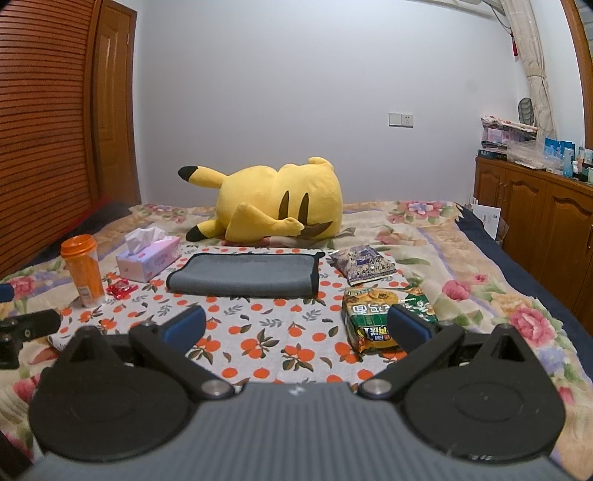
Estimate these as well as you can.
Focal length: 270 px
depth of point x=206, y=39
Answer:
about 1.50 metres
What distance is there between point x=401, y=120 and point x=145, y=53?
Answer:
about 2.02 metres
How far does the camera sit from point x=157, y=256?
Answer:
about 0.57 metres
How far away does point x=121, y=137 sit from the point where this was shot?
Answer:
about 1.62 metres
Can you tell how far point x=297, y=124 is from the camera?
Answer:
about 1.70 metres
